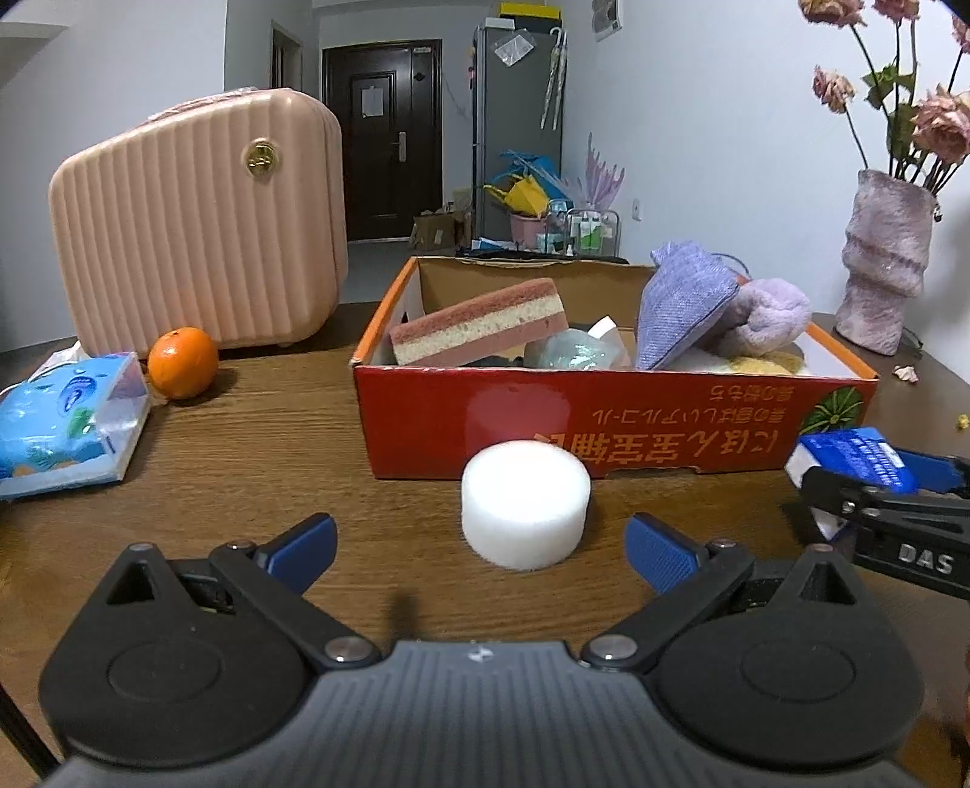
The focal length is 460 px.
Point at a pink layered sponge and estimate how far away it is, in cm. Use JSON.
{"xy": [479, 331], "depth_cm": 24.7}
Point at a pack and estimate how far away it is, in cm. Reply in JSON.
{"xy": [855, 464], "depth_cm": 16.3}
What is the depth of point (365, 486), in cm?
24.0
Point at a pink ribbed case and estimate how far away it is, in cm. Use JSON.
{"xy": [200, 225], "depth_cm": 30.3}
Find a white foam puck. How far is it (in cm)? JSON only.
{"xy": [525, 504], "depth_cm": 18.7}
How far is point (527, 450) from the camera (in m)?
0.216
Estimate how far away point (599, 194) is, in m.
2.016
